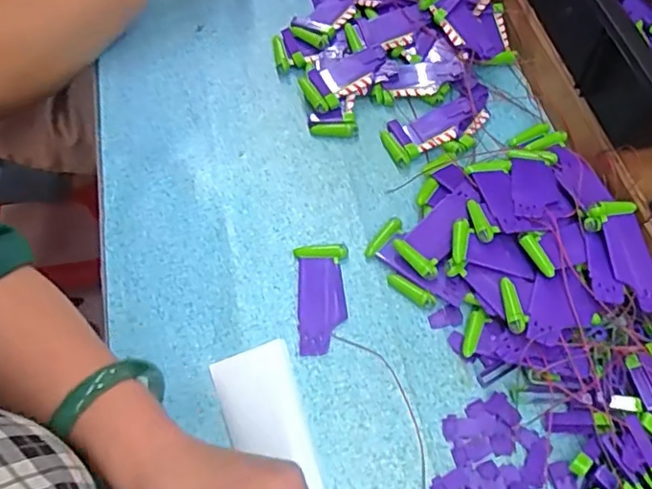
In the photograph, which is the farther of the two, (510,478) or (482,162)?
(482,162)

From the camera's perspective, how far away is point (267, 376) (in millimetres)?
432

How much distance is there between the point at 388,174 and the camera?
1.673 ft

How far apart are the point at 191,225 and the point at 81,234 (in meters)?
1.080

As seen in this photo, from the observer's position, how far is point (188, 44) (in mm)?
594

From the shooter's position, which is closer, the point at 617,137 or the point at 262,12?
the point at 617,137

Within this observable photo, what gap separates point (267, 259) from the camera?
18.91 inches

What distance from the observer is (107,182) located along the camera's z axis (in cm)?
51.8

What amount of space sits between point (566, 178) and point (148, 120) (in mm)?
385

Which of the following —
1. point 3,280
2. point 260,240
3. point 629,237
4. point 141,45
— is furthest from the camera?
point 141,45

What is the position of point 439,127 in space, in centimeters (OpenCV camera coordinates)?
(10.7, -11.0, 51.6)

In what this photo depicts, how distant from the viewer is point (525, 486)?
1.283 feet

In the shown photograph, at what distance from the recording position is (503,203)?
456mm

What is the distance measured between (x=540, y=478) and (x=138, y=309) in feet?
1.064

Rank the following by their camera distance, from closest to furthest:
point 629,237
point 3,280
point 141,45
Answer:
point 3,280
point 629,237
point 141,45

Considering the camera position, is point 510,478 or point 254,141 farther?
point 254,141

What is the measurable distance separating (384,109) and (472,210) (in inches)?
5.88

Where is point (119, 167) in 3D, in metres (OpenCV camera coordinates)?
(-0.182, -0.070, 0.523)

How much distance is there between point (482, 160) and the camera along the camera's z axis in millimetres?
502

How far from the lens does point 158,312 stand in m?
0.464

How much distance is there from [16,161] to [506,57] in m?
0.632

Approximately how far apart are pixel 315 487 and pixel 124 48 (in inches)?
18.07

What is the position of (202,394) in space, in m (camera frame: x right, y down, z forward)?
(-0.087, 0.107, 0.429)
